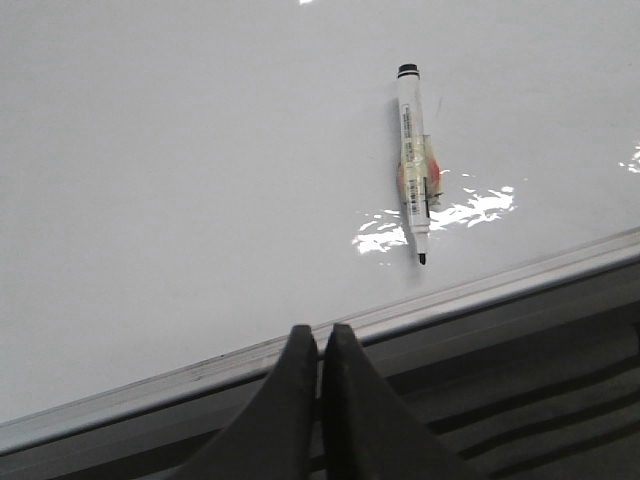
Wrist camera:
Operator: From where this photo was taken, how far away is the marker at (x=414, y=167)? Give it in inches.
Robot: 13.2 inches, roughly.
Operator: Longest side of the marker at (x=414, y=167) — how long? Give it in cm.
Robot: That's around 13.0 centimeters.
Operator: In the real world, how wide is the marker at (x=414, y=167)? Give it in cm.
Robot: Somewhere near 1.8 centimeters.
